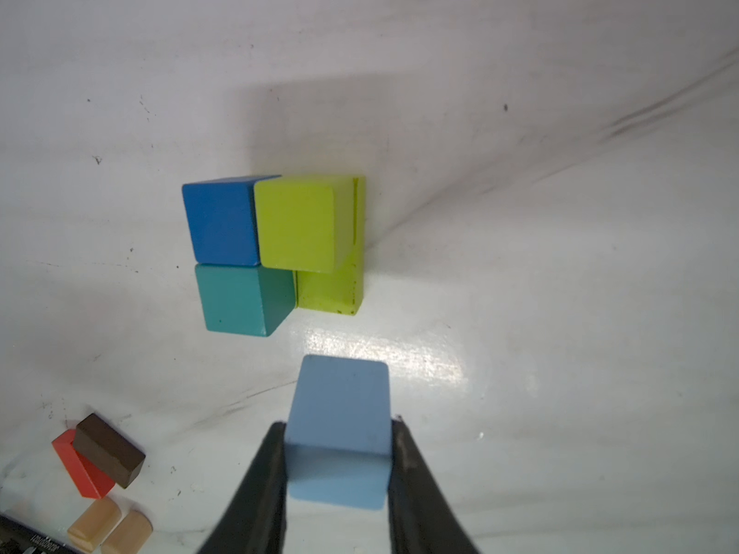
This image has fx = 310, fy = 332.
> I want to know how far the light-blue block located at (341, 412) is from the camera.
92 mm
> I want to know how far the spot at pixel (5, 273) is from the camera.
215 mm
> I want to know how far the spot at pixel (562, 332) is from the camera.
147 mm
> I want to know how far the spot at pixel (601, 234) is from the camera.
132 mm
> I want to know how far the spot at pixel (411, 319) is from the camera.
160 mm
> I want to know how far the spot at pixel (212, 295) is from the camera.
124 mm
